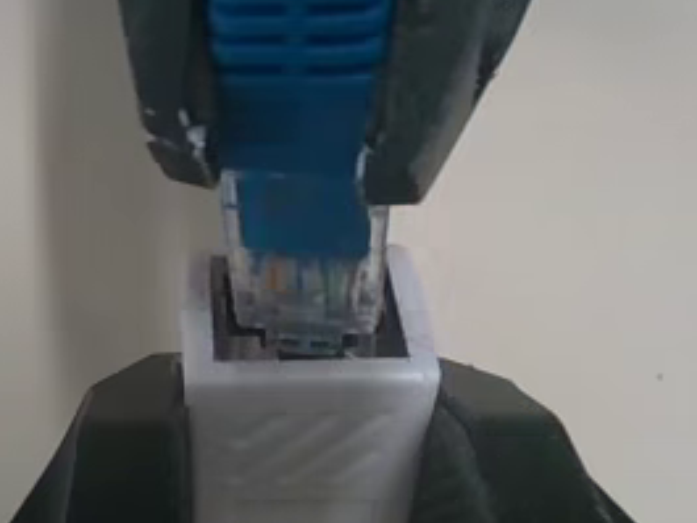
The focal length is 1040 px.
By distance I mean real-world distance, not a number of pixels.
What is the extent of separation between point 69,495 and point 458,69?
1.51 inches

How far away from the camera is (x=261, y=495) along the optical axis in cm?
8.7

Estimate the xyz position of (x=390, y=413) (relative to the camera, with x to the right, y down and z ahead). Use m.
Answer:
(0.003, 0.012, 0.084)

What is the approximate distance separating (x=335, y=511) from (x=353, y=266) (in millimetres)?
24

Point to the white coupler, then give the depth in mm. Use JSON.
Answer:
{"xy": [306, 445], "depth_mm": 85}

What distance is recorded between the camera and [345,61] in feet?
0.220

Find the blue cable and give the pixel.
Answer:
(288,56)

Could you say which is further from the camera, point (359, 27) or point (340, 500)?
point (340, 500)

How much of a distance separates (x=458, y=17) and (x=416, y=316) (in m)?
0.030

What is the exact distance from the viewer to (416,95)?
0.068 metres

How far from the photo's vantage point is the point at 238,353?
0.278 ft

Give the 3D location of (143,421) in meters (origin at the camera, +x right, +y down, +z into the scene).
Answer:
(-0.015, 0.012, 0.077)

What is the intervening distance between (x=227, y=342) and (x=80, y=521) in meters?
0.022

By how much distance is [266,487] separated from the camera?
87mm

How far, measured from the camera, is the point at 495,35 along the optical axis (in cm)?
6.7

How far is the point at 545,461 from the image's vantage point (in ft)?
0.249

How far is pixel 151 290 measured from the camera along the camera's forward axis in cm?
12.4
